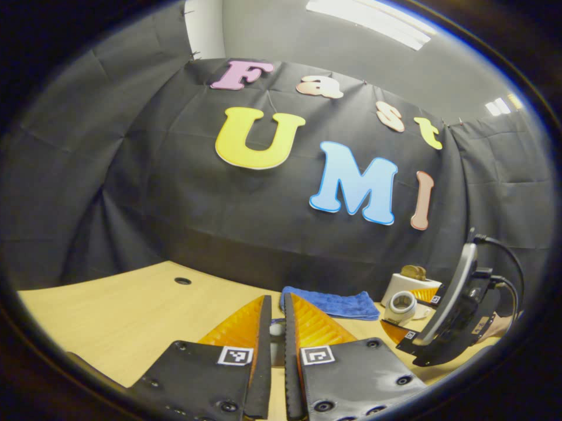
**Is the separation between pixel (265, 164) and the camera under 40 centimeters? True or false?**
false

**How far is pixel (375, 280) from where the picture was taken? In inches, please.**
The depth is 26.6 inches.

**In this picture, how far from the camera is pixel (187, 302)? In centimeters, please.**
Looks like 39.9 centimeters.

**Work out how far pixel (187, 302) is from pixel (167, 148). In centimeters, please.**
That's roughly 72.3 centimeters.

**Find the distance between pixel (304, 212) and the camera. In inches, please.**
The camera is 27.9 inches from pixel (304, 212).

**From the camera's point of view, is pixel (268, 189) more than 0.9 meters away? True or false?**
false

